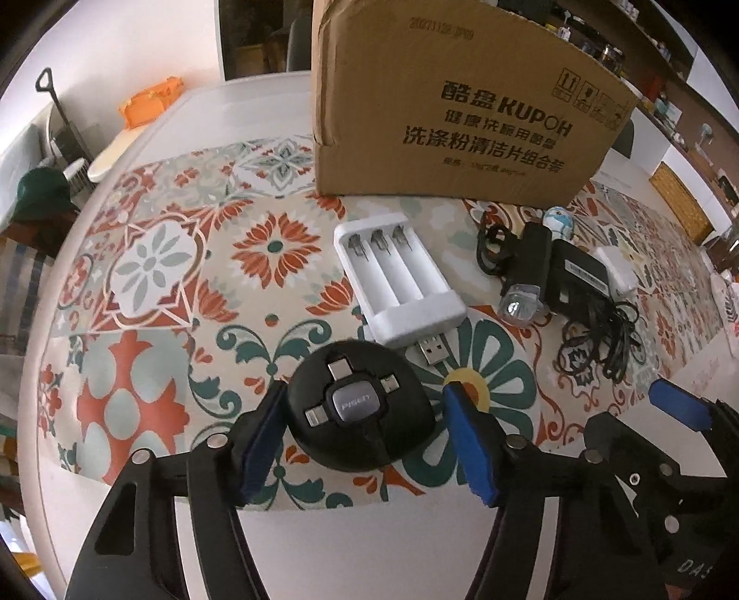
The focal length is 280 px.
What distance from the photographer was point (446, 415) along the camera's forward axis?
0.360 feet

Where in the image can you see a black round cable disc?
(356, 411)

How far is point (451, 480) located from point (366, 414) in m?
0.057

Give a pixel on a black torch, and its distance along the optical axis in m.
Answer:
(527, 277), 0.135 m

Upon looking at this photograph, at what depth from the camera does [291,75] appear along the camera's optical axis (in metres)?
0.344

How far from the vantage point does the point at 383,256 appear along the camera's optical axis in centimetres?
15.7

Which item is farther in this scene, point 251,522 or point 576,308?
point 576,308

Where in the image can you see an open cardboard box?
[462, 102]

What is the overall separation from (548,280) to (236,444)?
0.173 meters

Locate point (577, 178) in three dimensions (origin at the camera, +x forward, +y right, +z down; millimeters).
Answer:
(171, 179, -115)

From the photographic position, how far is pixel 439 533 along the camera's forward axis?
97mm

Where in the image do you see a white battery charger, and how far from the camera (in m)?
[400, 282], 0.150 m

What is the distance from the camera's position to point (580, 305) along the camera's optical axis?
0.444 ft

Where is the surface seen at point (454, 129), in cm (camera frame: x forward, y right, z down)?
(13.7, 5.3, -10.9)

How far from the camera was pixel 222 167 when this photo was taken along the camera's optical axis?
0.198 m

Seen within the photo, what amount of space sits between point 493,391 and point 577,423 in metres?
0.065

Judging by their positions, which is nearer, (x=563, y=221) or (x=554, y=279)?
(x=554, y=279)

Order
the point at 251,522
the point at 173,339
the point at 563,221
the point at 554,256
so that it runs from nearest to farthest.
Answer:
the point at 251,522
the point at 173,339
the point at 554,256
the point at 563,221

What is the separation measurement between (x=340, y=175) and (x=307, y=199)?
0.103 ft

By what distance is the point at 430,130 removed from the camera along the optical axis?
0.454 feet

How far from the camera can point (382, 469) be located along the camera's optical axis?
110 millimetres
